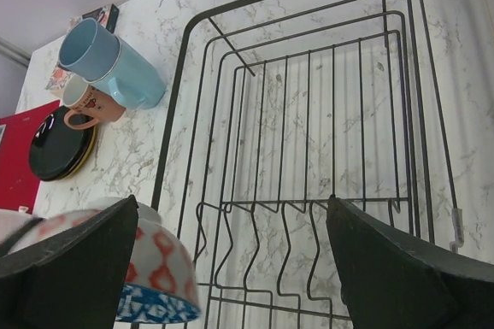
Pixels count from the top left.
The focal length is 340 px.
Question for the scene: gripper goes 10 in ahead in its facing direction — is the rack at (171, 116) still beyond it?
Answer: Nope
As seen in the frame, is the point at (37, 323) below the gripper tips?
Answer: Yep
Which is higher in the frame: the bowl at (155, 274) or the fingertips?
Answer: The fingertips
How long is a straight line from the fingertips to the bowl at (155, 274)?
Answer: 1.9 in
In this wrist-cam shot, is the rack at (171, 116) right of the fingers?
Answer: Nope
